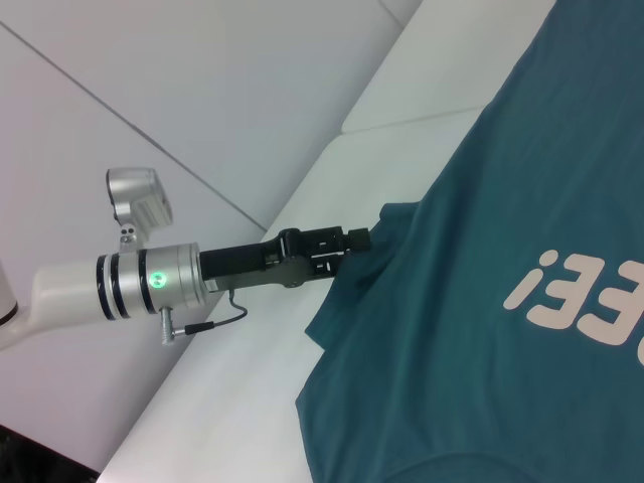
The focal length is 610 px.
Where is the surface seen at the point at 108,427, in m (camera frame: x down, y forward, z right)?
(0.257, 0.862, -0.308)

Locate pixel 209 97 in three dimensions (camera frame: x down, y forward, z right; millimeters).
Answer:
(-204, 849, -164)

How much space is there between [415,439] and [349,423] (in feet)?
0.238

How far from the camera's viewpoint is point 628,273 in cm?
36.7

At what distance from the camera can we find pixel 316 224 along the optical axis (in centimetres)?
75.6

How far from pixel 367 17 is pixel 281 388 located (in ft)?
1.975

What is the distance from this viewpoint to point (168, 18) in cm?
81.5

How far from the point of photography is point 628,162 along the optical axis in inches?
16.51

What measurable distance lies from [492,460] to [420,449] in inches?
2.33

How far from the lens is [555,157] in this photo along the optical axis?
48.0 centimetres

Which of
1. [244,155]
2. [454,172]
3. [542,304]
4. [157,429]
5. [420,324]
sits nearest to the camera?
[542,304]

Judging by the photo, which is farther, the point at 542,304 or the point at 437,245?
the point at 437,245

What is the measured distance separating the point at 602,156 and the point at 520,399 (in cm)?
19.0

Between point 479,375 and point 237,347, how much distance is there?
14.97 inches

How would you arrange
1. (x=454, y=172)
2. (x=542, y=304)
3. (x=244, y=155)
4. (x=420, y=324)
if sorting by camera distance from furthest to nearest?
(x=244, y=155)
(x=454, y=172)
(x=420, y=324)
(x=542, y=304)

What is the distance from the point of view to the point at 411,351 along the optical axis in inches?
18.49

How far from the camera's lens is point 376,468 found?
16.90 inches

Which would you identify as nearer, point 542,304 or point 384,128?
point 542,304

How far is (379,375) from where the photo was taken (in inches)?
18.94

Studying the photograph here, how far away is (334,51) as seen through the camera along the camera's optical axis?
91.6cm

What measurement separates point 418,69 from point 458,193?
325 millimetres

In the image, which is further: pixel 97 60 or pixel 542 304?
pixel 97 60

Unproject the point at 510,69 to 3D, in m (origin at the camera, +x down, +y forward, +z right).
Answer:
(-0.175, 0.618, 0.184)
